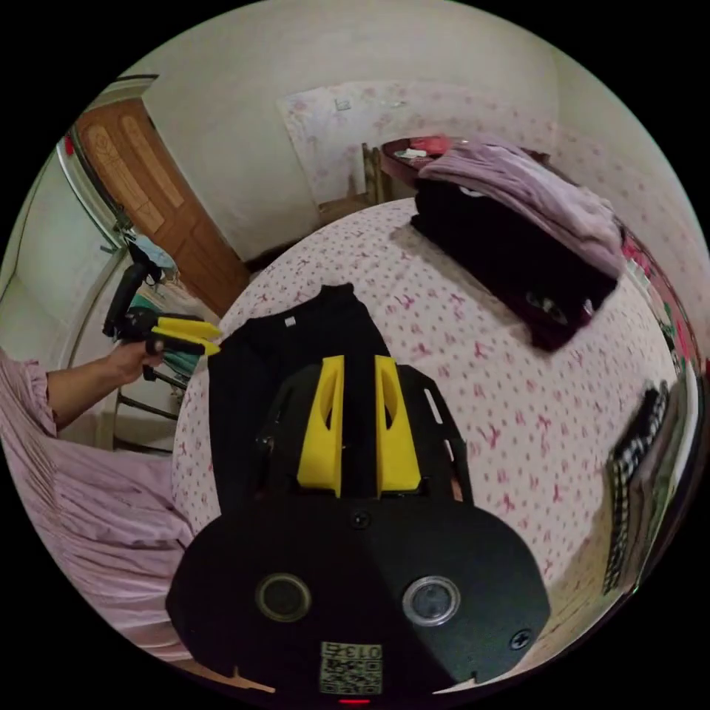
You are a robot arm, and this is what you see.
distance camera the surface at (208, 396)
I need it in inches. Seen from the camera, the surface at (208, 396) lies at a depth of 14.2 inches.
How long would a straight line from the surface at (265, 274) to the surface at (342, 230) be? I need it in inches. The estimated distance from the surface at (342, 230) to the surface at (265, 274) is 9.6 inches.
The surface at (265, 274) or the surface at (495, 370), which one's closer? Of the surface at (495, 370) and the surface at (265, 274), nearest the camera position is the surface at (495, 370).
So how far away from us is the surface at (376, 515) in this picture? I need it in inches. Looking through the camera, the surface at (376, 515) is about 1.8 inches away.
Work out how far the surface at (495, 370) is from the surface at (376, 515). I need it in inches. Measured point to point, the surface at (495, 370) and the surface at (376, 515) are 12.8 inches apart.
